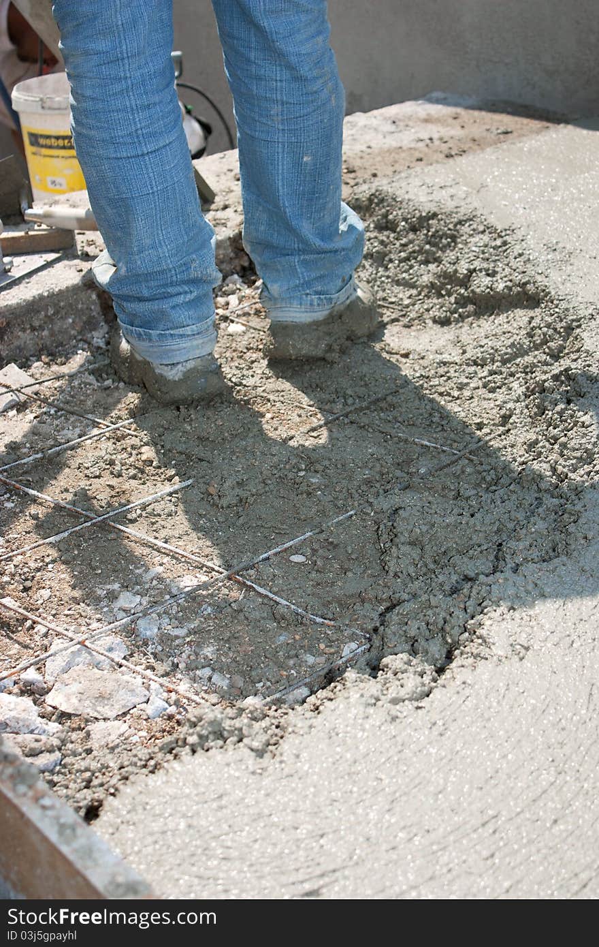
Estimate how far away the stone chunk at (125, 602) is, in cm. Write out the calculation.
Edge pixels: (113, 601), (141, 601)
Actual span: about 5.0 cm
Span in pixels = 141 - 113 = 28 px
Focal length: about 940 px
Distance from the camera = focal length * actual span / span in pixels = 940 * 5.0 / 28 = 167.9 cm
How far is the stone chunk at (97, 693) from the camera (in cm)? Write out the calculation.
Edge pixels: (52, 687), (146, 702)
Actual span: about 15.3 cm
Span in pixels = sqrt((146 - 52)^2 + (702 - 687)^2) = 95 px
Distance from the camera = focal length * actual span / span in pixels = 940 * 15.3 / 95 = 151.4 cm
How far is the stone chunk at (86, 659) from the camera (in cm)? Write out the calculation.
Edge pixels: (44, 670), (127, 648)
Actual span: about 14.5 cm
Span in pixels = sqrt((127 - 44)^2 + (670 - 648)^2) = 86 px
Distance from the camera = focal length * actual span / span in pixels = 940 * 14.5 / 86 = 158.5 cm
